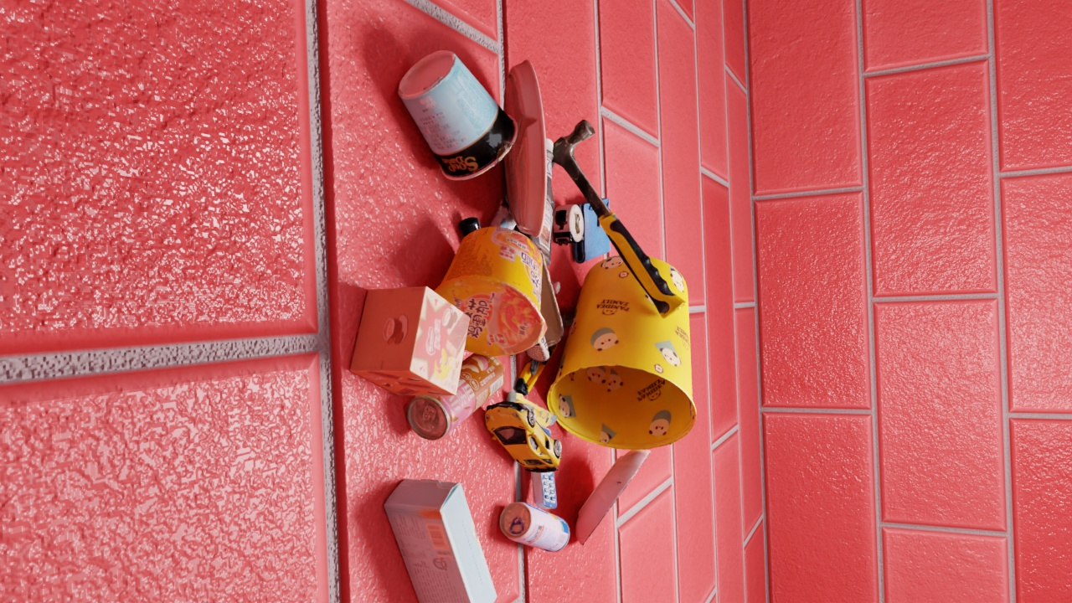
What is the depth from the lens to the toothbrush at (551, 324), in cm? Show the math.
Opposite edges: (551, 282), (534, 360)
Physical span parallel to the image plane: about 12.3 cm
Apparent span = sqrt((551 - 534)^2 + (360 - 282)^2) = 80 px
Focal length: about 770 px
Depth = focal length * physical span / apparent span = 770 * 12.3 / 80 = 118.4 cm
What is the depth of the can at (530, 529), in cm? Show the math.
Opposite edges: (500, 513), (568, 541)
Physical span parallel to the image plane: about 10.6 cm
Apparent span = sqrt((568 - 500)^2 + (541 - 513)^2) = 74 px
Depth = focal length * physical span / apparent span = 770 * 10.6 / 74 = 110.3 cm
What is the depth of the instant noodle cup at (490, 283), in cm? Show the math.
Opposite edges: (490, 226), (490, 356)
Physical span parallel to the image plane: about 15.9 cm
Apparent span = 356 - 226 = 130 px
Depth = focal length * physical span / apparent span = 770 * 15.9 / 130 = 94.2 cm
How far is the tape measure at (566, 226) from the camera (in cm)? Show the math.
Opposite edges: (568, 204), (568, 244)
Physical span parallel to the image plane: about 6.5 cm
Apparent span = 244 - 204 = 40 px
Depth = focal length * physical span / apparent span = 770 * 6.5 / 40 = 125.1 cm
